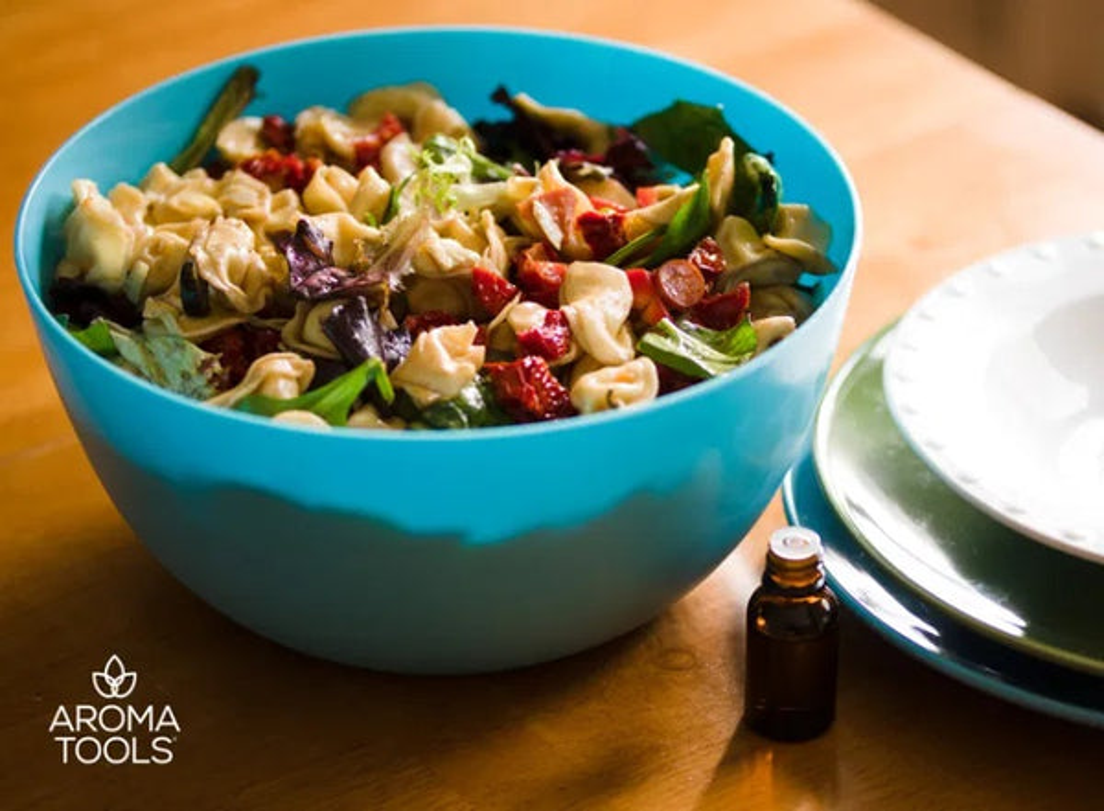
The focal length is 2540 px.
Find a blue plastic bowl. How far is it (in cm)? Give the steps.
Location: (442, 491)
Opposite edges: (67, 403), (817, 396)
Size in pixels = sqrt((817 - 67)**2 + (403 - 396)**2) = 750 px
True size ~ 23.8 cm
Distance from the camera = focal length * true size / size in pixels = 2540 * 23.8 / 750 = 80.6 cm
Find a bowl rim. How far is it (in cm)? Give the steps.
Location: (433, 436)
Opposite edges: (13, 245), (860, 230)
Size in pixels = sqrt((860 - 13)**2 + (245 - 230)**2) = 847 px
True size ~ 25.7 cm
Distance from the camera = focal length * true size / size in pixels = 2540 * 25.7 / 847 = 77.1 cm
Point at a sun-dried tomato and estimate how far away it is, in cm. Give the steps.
Location: (529, 390)
Opposite edges: (484, 365), (573, 412)
Size in pixels = sqrt((573 - 484)**2 + (412 - 365)**2) = 101 px
True size ~ 3.3 cm
Distance from the camera = focal length * true size / size in pixels = 2540 * 3.3 / 101 = 83.0 cm
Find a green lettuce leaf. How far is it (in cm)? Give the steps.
Location: (326, 396)
Opposite edges: (236, 409), (389, 381)
Size in pixels = sqrt((389 - 236)**2 + (409 - 381)**2) = 156 px
True size ~ 5.0 cm
Distance from the camera = focal length * true size / size in pixels = 2540 * 5.0 / 156 = 81.4 cm
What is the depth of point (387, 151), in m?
0.995
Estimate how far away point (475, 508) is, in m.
0.773
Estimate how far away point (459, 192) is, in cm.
93.8
